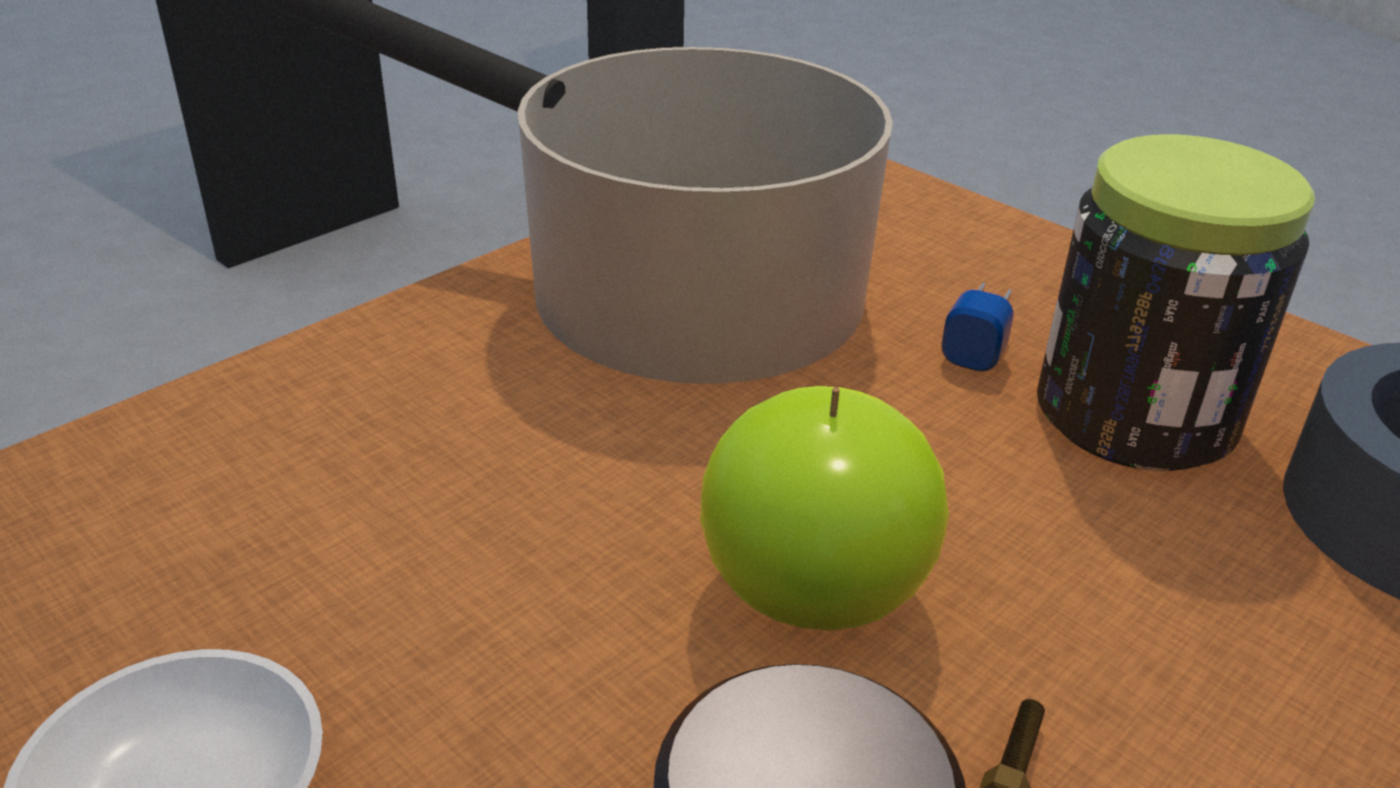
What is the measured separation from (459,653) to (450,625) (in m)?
0.01

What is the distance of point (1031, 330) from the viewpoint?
0.58 m

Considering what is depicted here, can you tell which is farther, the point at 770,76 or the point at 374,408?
the point at 770,76

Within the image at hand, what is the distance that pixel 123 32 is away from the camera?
3.60m

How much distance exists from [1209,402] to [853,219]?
16.3 centimetres

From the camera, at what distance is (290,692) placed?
1.188 ft

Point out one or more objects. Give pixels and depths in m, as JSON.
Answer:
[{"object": "charger", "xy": [977, 329], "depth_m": 0.535}, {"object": "jar", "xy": [1173, 299], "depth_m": 0.441}]

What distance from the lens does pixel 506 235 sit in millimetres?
2605

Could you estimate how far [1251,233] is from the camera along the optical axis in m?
0.43

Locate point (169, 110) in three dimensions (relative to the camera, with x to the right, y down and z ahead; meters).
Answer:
(-1.383, -0.739, 3.123)

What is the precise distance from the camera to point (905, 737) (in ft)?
1.09

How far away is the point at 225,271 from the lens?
2446mm

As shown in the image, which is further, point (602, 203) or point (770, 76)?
point (770, 76)

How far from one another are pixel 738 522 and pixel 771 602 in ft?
0.09

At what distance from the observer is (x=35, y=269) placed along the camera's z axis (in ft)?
7.98

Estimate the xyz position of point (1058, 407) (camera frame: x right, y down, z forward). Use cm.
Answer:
(15.0, 0.6, 50.0)

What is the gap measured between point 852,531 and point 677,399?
172 mm

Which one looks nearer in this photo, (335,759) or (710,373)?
(335,759)
